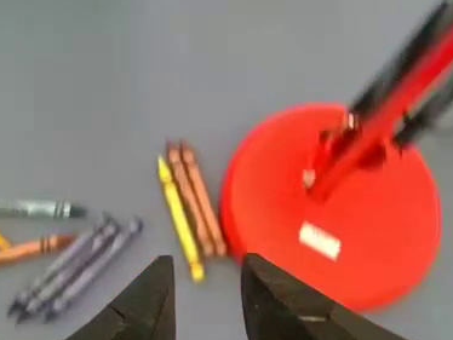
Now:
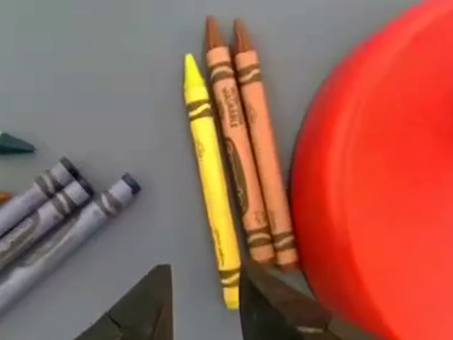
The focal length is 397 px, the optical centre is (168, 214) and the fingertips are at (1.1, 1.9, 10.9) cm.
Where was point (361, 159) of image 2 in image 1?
[245, 196]
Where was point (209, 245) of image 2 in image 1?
[181, 250]
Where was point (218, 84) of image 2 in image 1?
[176, 170]
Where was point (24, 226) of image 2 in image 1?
[85, 250]
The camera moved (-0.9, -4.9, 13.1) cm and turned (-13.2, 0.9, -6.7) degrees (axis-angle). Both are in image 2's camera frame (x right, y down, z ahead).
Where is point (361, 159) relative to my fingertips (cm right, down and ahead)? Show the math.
In image 1: (245, 196)
Lens distortion: small
With the camera's turn undone = (245, 196) rotated by (13.2, -0.9, 6.7) degrees = (248, 111)
Shift in x = 248 - 361 = -113 px
Pixels from centre = 248 - 168 = 80 px
Depth = (focal length * move right - pixels from centre * move ahead) / shift = (397 * (-0.9) - 80 * 13.1) / (-113) = (-357.3 - 1048) / (-113) = -1405.3 / (-113) = 12.4 cm
Right of the camera = (x - centre x) * depth / focal length = (361 - 168) * 12.4 / 397 = 6.0 cm
Down from the camera = (y - centre y) * depth / focal length = (159 - 214) * 12.4 / 397 = -1.7 cm
Offset = (right, down, depth) - fingertips = (6.0, -1.7, 12.4) - (1.1, 1.9, 10.9) = (4.9, -3.6, 1.5) cm
Would the fingertips close on that exact spot? no
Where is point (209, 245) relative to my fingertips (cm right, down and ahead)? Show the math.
In image 1: (181, 250)
Lens distortion: small
With the camera's turn undone = (181, 250) rotated by (13.2, -0.9, 6.7) degrees = (176, 159)
Shift in y = 159 - 245 = -86 px
Pixels from centre = 159 - 214 = -55 px
Depth = (focal length * move down - pixels from centre * move ahead) / shift = (397 * (-4.9) - (-55) * 13.1) / (-86) = (-1945.3 - (-720.5)) / (-86) = -1224.8 / (-86) = 14.2 cm
Right of the camera = (x - centre x) * depth / focal length = (209 - 168) * 14.2 / 397 = 1.5 cm
Down from the camera = (y - centre y) * depth / focal length = (245 - 214) * 14.2 / 397 = 1.1 cm
Offset = (right, down, depth) - fingertips = (1.5, 1.1, 14.2) - (1.1, 1.9, 10.9) = (0.4, -0.8, 3.3) cm
Would the fingertips close on that exact spot? no
